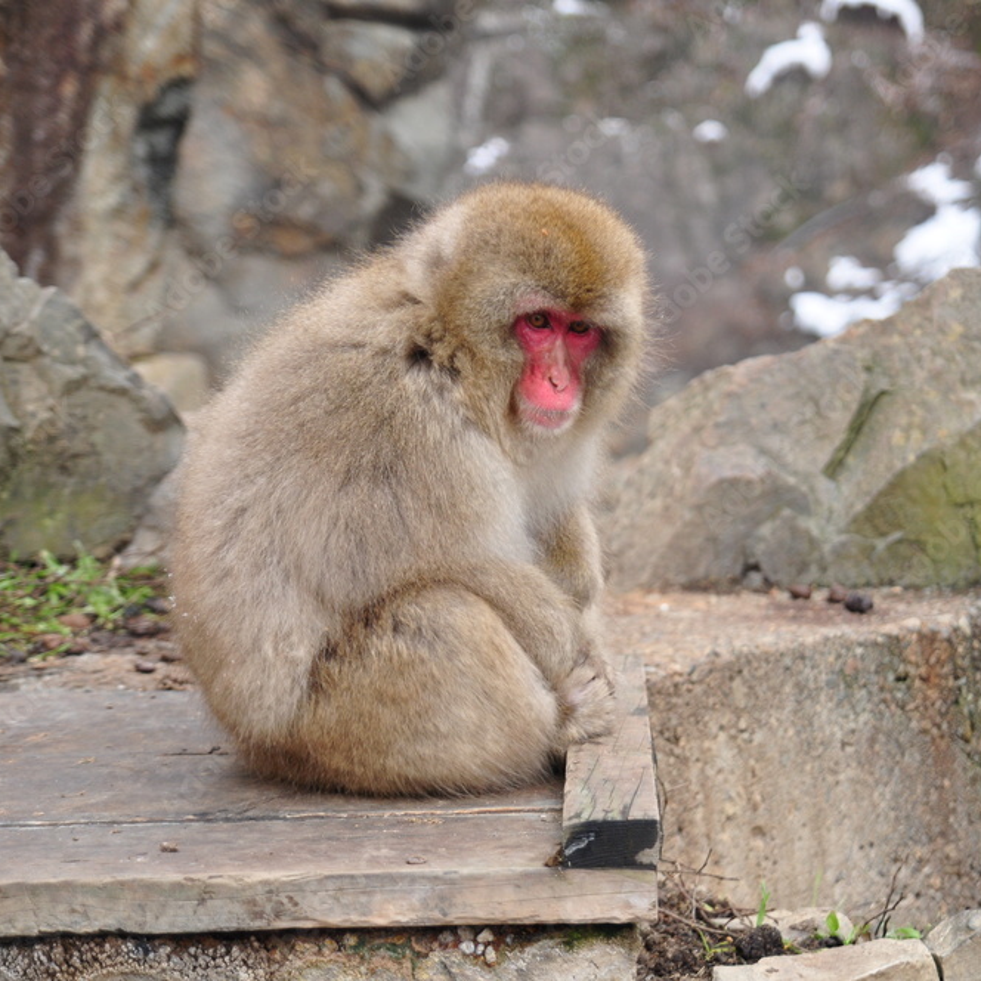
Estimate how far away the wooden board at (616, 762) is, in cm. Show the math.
Edges: (621, 657), (620, 868)
Physical size ≈ 34.5 cm
Size in the image = sqrt((621 - 620)^2 + (868 - 657)^2) = 211 px
Focal length ≈ 1330 px
Distance = focal length * physical size / size in the image = 1330 * 34.5 / 211 = 217.5 cm
